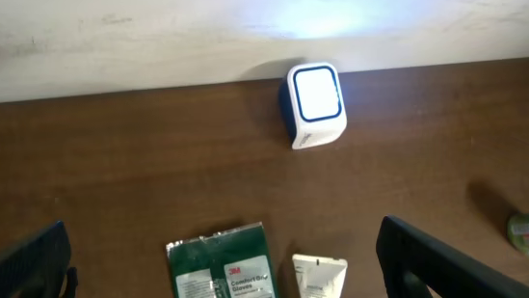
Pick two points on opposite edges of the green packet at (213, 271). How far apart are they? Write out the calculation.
Physical size ≈ 13.8 cm
Endpoints: (172, 281), (269, 259)
Size in pixels = √((269 - 172)² + (281 - 259)²) = 99 px
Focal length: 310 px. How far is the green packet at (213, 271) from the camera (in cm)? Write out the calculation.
Distance from the camera = focal length × physical size / size in pixels = 310 × 13.8 / 99 = 43.2 cm
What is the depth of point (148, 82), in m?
0.535
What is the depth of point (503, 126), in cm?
61.8
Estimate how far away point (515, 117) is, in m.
0.631
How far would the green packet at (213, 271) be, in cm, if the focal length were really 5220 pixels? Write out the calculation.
Distance from the camera = focal length × physical size / size in pixels = 5220 × 13.8 / 99 = 727.6 cm
